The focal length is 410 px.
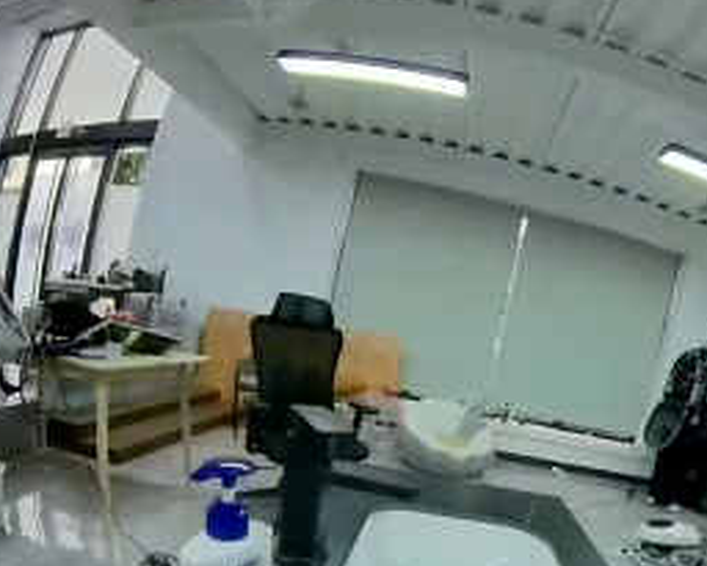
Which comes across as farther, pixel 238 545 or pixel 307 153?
pixel 307 153

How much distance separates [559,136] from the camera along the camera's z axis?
3415 millimetres

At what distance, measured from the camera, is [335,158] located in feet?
15.588

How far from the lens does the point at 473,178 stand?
4.395 metres

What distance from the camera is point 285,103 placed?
14.573ft

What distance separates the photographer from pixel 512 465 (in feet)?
11.810

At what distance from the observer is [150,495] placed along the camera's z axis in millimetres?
2290

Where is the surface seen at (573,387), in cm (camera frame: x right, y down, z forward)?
(223.1, 99.8, 385.4)

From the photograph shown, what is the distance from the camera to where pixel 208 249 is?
488.8cm

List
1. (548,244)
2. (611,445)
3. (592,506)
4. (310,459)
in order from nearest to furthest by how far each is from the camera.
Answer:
(310,459), (592,506), (611,445), (548,244)

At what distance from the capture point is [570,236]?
4.114 m

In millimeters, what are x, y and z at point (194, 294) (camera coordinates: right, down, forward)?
(-1689, 61, 4836)

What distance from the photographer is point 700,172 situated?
7.209ft

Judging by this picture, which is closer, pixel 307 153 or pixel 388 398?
pixel 388 398

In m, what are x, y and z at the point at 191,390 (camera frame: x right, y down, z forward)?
(-1.601, 0.945, 4.205)

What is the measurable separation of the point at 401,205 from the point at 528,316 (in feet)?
5.772

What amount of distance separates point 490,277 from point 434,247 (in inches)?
25.61

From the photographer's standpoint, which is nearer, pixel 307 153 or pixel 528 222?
pixel 528 222

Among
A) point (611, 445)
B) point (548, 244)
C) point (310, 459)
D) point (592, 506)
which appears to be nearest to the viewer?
point (310, 459)

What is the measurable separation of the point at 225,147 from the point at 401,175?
1965 mm

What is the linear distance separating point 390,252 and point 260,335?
2.481 m

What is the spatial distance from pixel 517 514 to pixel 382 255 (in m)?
4.043

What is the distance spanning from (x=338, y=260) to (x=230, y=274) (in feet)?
3.730
